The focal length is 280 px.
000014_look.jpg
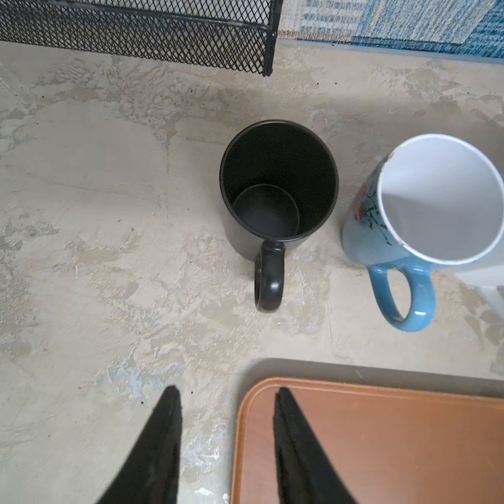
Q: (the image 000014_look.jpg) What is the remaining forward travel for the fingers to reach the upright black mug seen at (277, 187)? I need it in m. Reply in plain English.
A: The upright black mug seen at (277, 187) lies ahead of the gripper tips, along the gripper axis, by 0.213 meters.
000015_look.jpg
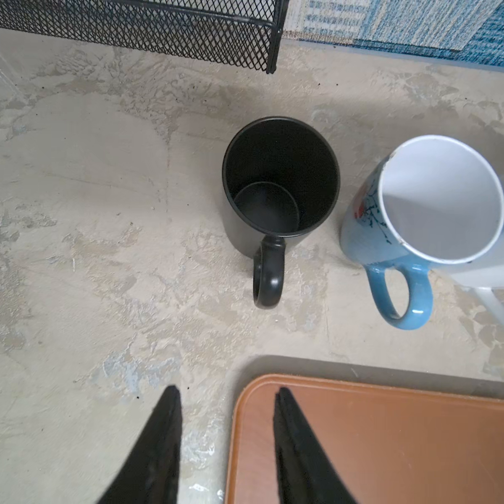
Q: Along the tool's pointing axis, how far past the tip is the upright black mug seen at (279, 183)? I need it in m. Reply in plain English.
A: The approach-axis offset between the TCP and the upright black mug seen at (279, 183) is 0.212 meters.
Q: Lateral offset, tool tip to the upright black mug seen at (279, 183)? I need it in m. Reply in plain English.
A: The side offset from the fingertips to the upright black mug seen at (279, 183) works out to 0.045 meters to the right.
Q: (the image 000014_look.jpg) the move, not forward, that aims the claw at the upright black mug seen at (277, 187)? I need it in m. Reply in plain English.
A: In the plane perpendicular to the gripper's axis, the tool must move to align with the upright black mug seen at (277, 187) by 0.044 meters to the right and 0.008 meters up.
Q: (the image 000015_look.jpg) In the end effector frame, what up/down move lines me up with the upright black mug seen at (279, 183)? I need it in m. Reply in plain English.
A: In the wrist camera image, the vertical offset of the upright black mug seen at (279, 183) from the gripper's pointing line is 0.012 meters up.
